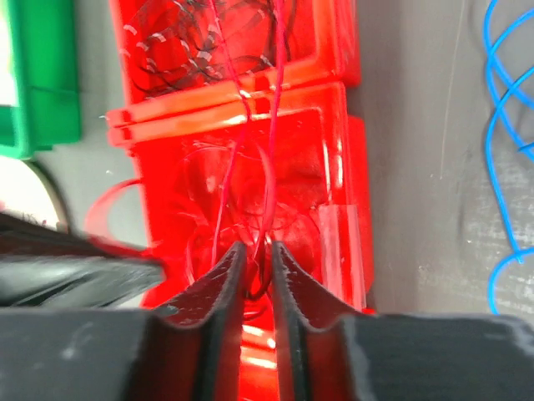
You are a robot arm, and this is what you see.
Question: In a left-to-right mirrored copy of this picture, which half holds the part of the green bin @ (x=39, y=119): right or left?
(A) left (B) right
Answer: B

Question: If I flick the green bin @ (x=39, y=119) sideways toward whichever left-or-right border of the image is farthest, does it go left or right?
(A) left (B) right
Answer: B

